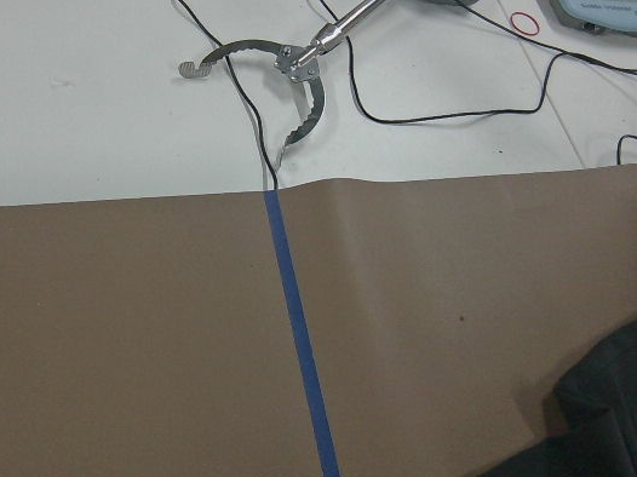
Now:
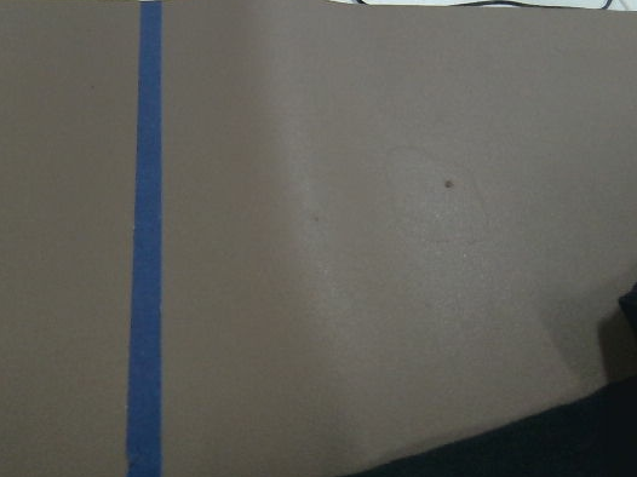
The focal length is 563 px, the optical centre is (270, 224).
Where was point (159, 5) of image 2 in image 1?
[275, 194]
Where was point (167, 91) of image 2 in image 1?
[296, 266]
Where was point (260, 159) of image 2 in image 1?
[358, 312]
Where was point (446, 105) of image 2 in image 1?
[456, 261]
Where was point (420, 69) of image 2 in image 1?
[439, 234]
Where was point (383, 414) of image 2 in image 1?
[443, 464]
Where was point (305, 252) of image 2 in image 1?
[392, 373]
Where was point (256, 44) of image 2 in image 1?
[341, 224]
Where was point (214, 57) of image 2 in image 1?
[318, 237]
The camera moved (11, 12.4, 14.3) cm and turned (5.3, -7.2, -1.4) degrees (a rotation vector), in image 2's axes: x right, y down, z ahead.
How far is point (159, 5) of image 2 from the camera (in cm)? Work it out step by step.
In image 1: (275, 194)
Lens distortion: small
Corrected for the turn = (275, 194) rotated by (-5.3, 7.2, 1.4) degrees = (346, 247)
Disparity in y = 247 - 5 = 242 px
Pixels from centre = 247 - 224 = 23 px
Depth = (focal length * move down - pixels from centre * move ahead) / disparity = (563 * 12.4 - 23 * 14.3) / 242 = (6981.2 - 328.9) / 242 = 6652.3 / 242 = 27.5 cm
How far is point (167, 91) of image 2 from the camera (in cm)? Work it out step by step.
In image 1: (296, 266)
Lens distortion: small
Corrected for the turn = (296, 266) rotated by (-5.3, 7.2, 1.4) degrees = (367, 321)
Disparity in y = 321 - 91 = 230 px
Pixels from centre = 321 - 224 = 97 px
Depth = (focal length * move down - pixels from centre * move ahead) / disparity = (563 * 12.4 - 97 * 14.3) / 230 = (6981.2 - 1387.1) / 230 = 5594.1 / 230 = 24.3 cm
